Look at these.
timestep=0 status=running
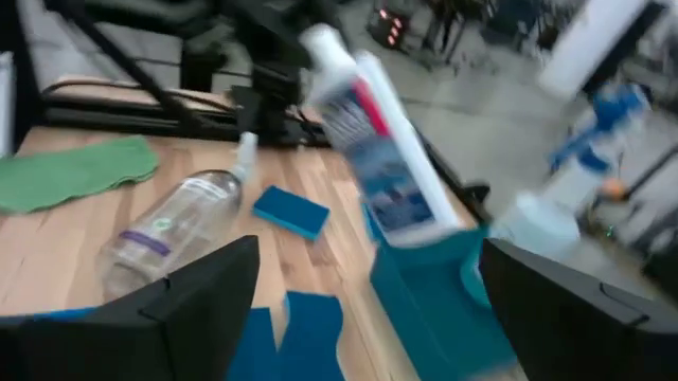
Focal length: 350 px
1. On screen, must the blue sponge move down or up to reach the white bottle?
up
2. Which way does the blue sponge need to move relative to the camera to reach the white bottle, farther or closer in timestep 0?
closer
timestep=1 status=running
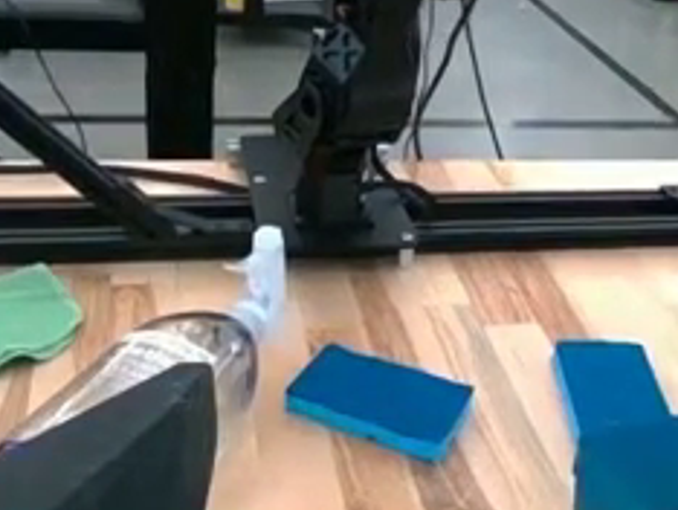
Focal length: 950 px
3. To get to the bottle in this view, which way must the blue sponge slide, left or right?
left
